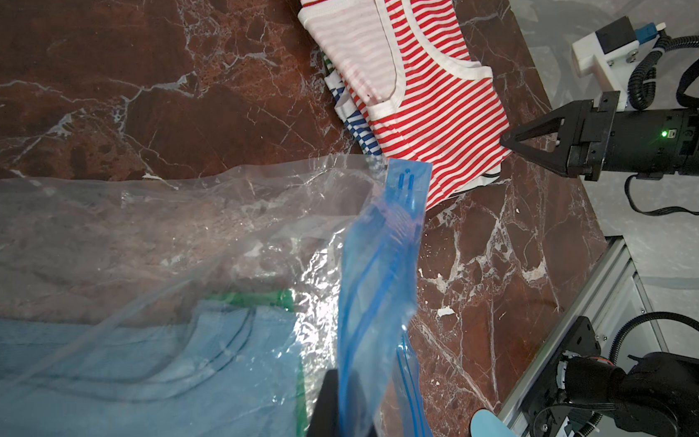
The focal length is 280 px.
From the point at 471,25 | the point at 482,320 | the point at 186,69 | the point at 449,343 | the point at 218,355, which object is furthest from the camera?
the point at 471,25

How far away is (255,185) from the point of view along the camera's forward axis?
26.4 cm

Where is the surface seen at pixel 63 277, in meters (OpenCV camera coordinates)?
(-0.206, 0.040, 0.193)

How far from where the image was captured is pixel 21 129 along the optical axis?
19.4 centimetres

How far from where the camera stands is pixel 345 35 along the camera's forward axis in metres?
0.294

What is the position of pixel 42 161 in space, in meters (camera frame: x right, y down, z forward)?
(-0.224, -0.039, 0.197)

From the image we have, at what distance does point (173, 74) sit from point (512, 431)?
0.552 metres

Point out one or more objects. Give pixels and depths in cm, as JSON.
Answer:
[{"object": "green garment", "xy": [246, 299], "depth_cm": 22.9}]

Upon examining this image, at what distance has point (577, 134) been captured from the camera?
29.6 centimetres

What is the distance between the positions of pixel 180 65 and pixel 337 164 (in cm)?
16.6

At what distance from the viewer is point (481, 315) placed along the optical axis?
1.234 ft

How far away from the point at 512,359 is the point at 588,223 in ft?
0.992

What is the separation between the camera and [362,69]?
0.974 feet

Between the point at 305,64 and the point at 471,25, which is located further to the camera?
the point at 471,25

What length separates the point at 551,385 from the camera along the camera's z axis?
405mm

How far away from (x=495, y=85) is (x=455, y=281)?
0.301 m

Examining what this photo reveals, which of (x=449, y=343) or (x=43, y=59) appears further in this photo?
(x=449, y=343)

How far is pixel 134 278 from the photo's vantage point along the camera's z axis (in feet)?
0.695
